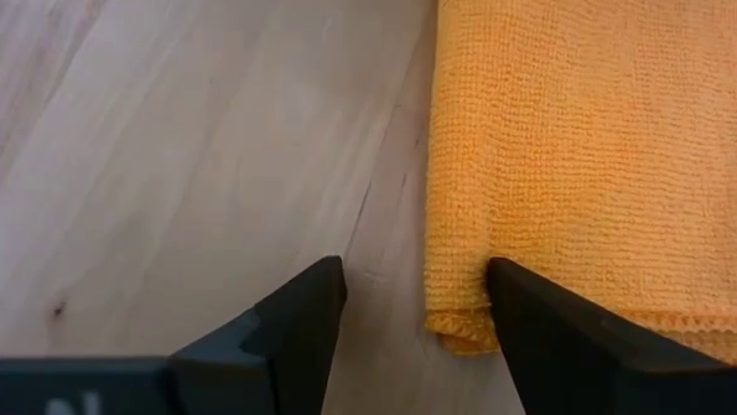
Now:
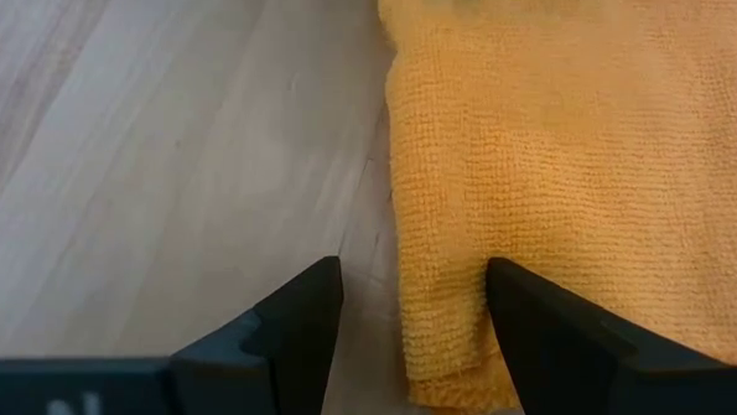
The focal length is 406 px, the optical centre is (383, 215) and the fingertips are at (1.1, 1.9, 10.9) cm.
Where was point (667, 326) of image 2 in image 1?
[676, 287]
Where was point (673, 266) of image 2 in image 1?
[692, 233]
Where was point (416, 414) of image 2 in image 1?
[435, 347]
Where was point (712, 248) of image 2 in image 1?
[733, 219]
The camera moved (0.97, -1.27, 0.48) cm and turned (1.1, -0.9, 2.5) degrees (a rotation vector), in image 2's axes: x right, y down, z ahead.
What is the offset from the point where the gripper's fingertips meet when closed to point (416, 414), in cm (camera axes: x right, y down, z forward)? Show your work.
Same point in image 1: (435, 347)
Lens distortion: small
With the camera's turn undone = (435, 347) rotated by (-1.1, 0.9, -2.5) degrees = (448, 353)
Parallax in y = 353 - 414 = -61 px
Pixels from centre = 353 - 215 = 138 px
Depth = (focal length * move down - pixels from centre * move ahead) / parallax = (406 * (-1.27) - 138 * 0.48) / (-61) = (-515.62 - 66.24) / (-61) = -581.86 / (-61) = 9.5 cm
Right of the camera = (x - centre x) * depth / focal length = (416 - 383) * 9.5 / 406 = 0.8 cm
Down from the camera = (y - centre y) * depth / focal length = (414 - 215) * 9.5 / 406 = 4.7 cm
Offset = (right, down, depth) - fingertips = (0.8, 4.7, 9.5) - (1.1, 1.9, 10.9) = (-0.3, 2.8, -1.4) cm
Between the fingers? no
